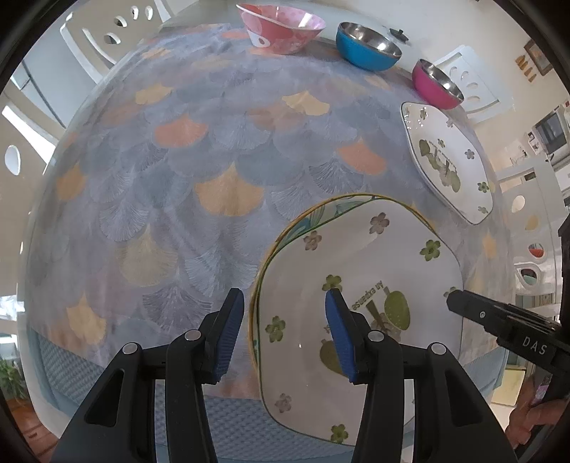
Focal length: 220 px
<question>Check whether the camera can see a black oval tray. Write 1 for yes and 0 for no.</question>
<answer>0</answer>
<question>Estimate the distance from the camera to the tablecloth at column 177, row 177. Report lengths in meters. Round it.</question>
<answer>The depth is 0.17 m.</answer>
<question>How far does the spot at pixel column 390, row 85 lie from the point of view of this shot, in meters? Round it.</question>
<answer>That's 0.28 m.</answer>
